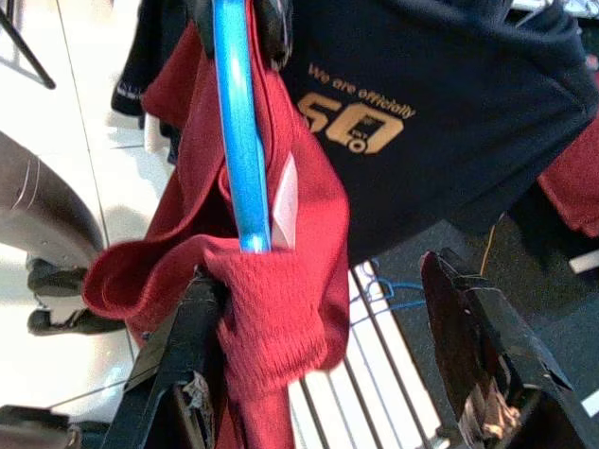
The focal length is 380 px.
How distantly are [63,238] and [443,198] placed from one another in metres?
0.45

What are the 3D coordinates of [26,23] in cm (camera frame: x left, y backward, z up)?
(70.3, -97.6, 51.9)

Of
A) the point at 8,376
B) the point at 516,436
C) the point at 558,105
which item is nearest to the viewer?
the point at 516,436

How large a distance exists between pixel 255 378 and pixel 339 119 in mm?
344

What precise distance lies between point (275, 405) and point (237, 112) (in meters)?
0.07

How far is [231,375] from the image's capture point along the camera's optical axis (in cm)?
7.6

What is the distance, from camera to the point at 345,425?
0.85m

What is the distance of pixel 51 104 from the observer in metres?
0.93

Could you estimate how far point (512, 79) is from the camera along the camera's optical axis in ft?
1.02

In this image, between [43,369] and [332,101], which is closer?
[332,101]

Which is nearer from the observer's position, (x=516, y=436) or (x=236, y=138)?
(x=516, y=436)

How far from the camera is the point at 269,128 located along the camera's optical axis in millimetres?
104

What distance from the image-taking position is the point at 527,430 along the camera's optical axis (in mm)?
62

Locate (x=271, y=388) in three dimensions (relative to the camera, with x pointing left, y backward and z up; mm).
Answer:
(6, -76, -33)

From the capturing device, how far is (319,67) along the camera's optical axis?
1.107ft

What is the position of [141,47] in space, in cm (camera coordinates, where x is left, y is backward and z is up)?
(17.4, -41.7, 19.5)

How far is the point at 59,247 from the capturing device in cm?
45.0

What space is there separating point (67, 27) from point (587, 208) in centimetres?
146.2

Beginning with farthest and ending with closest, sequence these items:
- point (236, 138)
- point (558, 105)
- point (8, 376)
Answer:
point (8, 376)
point (558, 105)
point (236, 138)

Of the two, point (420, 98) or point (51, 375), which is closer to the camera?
point (420, 98)

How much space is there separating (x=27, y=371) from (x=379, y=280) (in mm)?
790

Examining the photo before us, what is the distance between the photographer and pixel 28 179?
1.271ft

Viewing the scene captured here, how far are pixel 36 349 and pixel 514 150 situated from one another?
86.9cm
